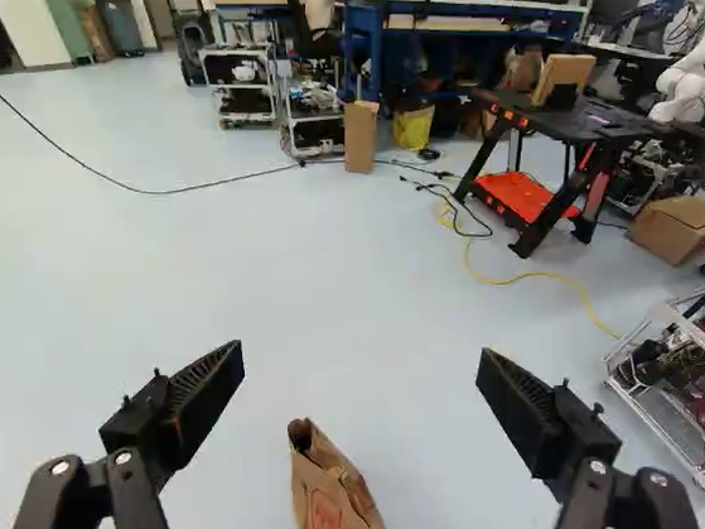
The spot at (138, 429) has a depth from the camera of 0.10m.
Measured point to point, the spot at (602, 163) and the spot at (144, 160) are 3.13m apart.
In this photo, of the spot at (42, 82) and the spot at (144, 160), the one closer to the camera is the spot at (144, 160).
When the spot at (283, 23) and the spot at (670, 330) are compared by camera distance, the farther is the spot at (283, 23).
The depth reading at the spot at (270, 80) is 2.90m.
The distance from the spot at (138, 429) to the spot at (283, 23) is 5.08m.
